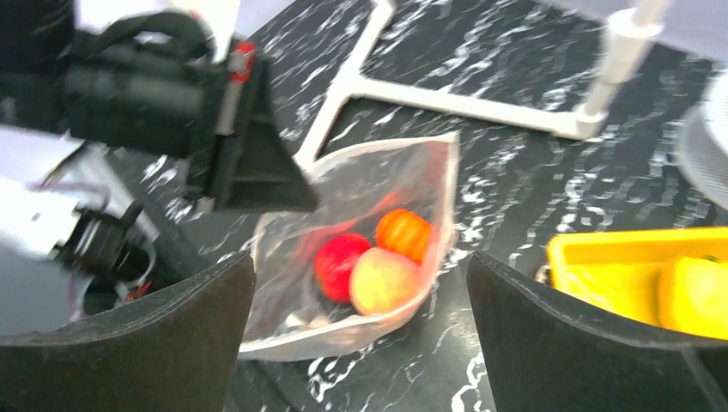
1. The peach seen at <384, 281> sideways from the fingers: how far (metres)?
0.028 m to the right.
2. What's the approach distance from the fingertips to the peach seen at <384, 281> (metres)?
0.093 m.
